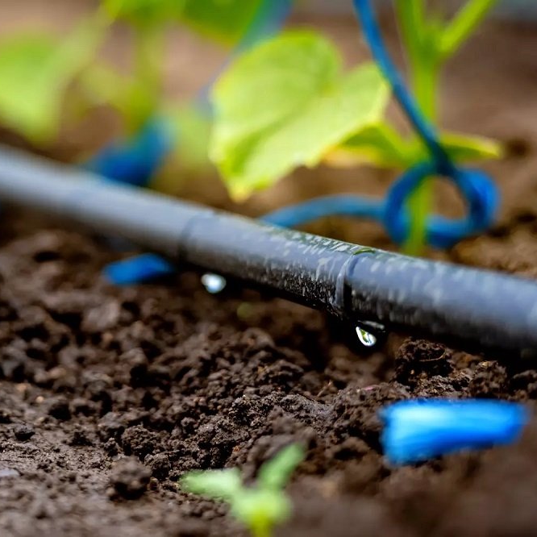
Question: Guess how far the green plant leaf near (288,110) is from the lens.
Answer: About 34 centimeters from the camera.

